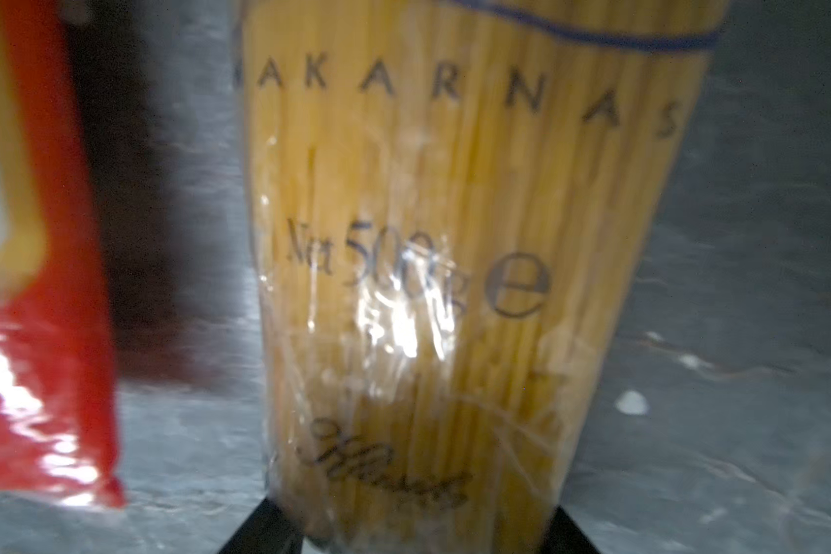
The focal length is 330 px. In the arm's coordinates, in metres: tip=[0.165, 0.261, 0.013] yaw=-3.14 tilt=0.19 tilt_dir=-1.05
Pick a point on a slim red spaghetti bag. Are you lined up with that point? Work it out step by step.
Slim red spaghetti bag: pixel (35, 351)
Where the gripper would land: (409, 465)
Offset right in the picture ≈ -0.066 m
Offset up in the picture ≈ 0.048 m
Picture right, in the arm's axes = (cos(yaw), sin(yaw)) = (cos(-3.14), sin(-3.14)) = (-1.000, -0.002)
Picture up, in the arm's axes = (-sin(yaw), cos(yaw)) = (0.002, -1.000)
Move = offset right × picture right + offset up × picture up = -0.066 × (-1.000, -0.002) + 0.048 × (0.002, -1.000) = (0.066, -0.048) m
Target = tip + move = (0.165, 0.261) + (0.066, -0.048) = (0.231, 0.213) m
Length of the move = √(0.066² + (-0.048)²) = 0.082 m
Lined up (within 0.02 m)? 0.082 ≥ 0.02, so no
